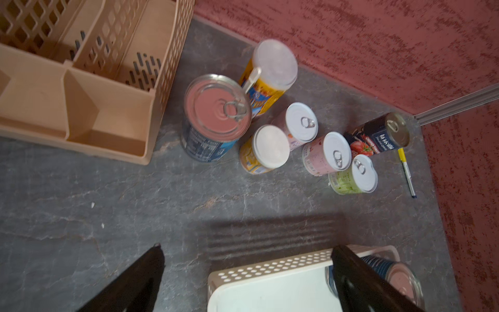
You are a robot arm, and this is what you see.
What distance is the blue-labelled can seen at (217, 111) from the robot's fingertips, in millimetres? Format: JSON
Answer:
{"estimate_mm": 164}
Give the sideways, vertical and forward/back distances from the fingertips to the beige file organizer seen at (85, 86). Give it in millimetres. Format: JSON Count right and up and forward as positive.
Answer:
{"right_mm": -186, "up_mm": 63, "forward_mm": 151}
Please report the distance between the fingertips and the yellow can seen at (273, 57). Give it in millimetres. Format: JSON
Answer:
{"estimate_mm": 216}
